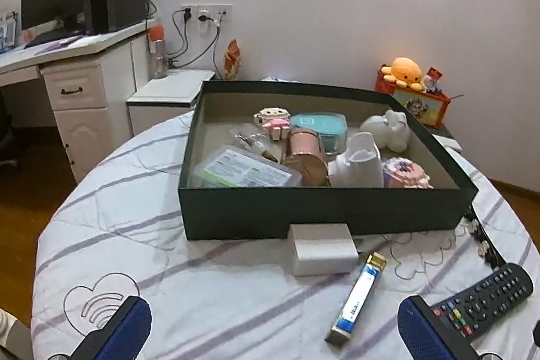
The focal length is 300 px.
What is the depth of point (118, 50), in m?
0.934
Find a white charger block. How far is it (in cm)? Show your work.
Location: (323, 248)
Endpoints: (322, 224), (325, 274)
Span in the image = √((325 − 322)² + (274 − 224)²) = 50 px
True span ≈ 4.1 cm
Depth = focal length × true span / span in the image = 300 × 4.1 / 50 = 24.6 cm
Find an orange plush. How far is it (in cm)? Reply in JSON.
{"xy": [404, 73], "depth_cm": 110.2}
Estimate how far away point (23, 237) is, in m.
1.024
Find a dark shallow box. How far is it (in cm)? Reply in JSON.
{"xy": [212, 213], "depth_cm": 22.8}
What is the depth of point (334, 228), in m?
0.244
